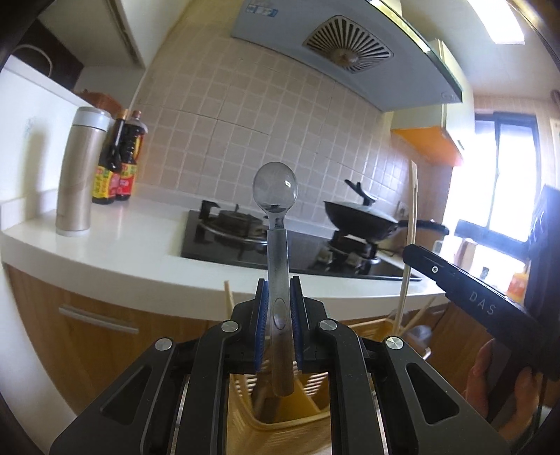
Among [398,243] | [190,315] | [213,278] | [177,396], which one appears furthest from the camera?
[398,243]

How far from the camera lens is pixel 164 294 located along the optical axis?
23.0 cm

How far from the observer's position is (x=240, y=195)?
2.730 ft

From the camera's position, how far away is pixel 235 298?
0.868 feet

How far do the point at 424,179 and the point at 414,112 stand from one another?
54.1 centimetres

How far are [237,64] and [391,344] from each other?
0.966 meters

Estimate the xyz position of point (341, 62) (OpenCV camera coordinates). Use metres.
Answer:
(0.243, -0.675, 0.633)

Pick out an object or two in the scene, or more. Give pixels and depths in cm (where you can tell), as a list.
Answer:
- metal spoon (277, 245)
- steel flask (79, 172)
- yellow slotted utensil holder (308, 413)
- white counter (116, 245): 26.2 cm

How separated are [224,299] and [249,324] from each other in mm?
192

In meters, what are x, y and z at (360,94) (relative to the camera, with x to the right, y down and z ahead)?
(0.412, -0.704, 0.882)

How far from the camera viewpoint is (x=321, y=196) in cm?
96.5

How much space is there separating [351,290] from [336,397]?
1.176 ft

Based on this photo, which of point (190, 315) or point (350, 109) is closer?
point (190, 315)

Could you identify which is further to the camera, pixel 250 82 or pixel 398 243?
pixel 398 243

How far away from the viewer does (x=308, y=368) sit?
6.7 centimetres

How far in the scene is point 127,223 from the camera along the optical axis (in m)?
0.371

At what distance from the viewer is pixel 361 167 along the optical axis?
3.309 feet

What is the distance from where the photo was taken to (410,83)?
63.1cm
